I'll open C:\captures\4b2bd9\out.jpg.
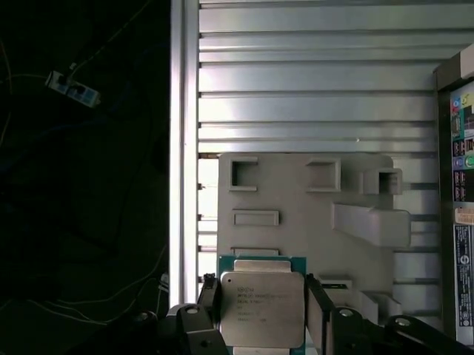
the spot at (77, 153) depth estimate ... 122.1cm.
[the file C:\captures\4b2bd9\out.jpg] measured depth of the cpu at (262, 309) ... 14.2cm.
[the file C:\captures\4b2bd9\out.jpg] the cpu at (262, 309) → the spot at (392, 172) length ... 25.6cm.
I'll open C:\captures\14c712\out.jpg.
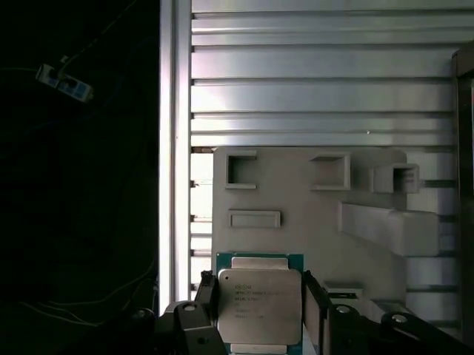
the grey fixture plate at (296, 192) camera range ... 32.9cm.
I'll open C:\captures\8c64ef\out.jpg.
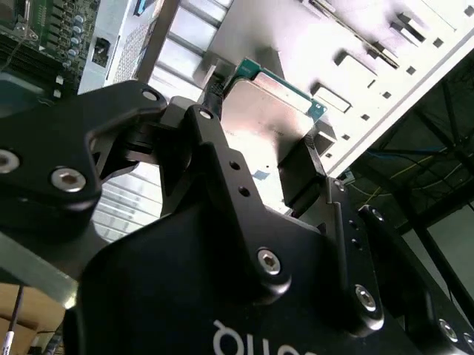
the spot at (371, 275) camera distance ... 8.4cm.
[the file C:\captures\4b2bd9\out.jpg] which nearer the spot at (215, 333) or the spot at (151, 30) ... The spot at (215, 333).
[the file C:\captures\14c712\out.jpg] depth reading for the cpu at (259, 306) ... 14.2cm.
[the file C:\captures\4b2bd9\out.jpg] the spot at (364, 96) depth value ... 37.3cm.
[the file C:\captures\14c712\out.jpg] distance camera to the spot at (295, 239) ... 32.8cm.
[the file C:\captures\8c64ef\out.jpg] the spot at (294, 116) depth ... 14.1cm.
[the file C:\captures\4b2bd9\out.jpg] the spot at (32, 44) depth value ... 124.3cm.
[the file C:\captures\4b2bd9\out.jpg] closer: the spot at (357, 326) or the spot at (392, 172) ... The spot at (357, 326).
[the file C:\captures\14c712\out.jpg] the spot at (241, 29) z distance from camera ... 34.3cm.
